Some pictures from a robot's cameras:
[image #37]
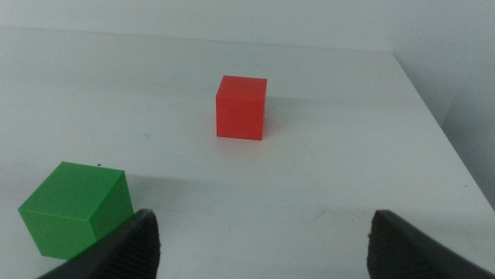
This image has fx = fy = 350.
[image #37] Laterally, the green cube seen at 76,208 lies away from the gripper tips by 5 inches left.
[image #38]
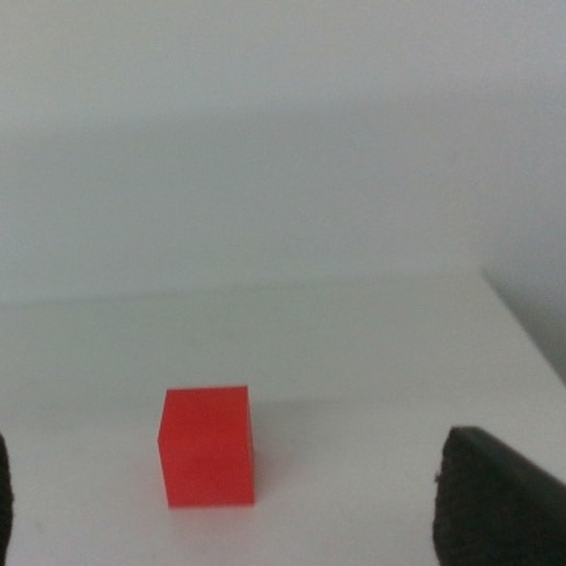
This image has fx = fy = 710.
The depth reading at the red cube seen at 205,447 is 15 inches.
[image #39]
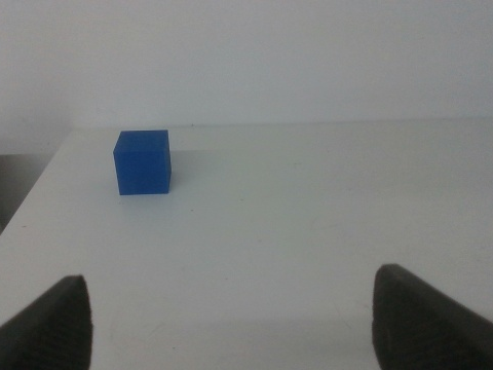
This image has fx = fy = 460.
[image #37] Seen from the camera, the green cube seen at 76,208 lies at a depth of 9 inches.
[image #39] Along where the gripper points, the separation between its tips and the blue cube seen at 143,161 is 14 inches.
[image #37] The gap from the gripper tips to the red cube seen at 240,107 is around 10 inches.
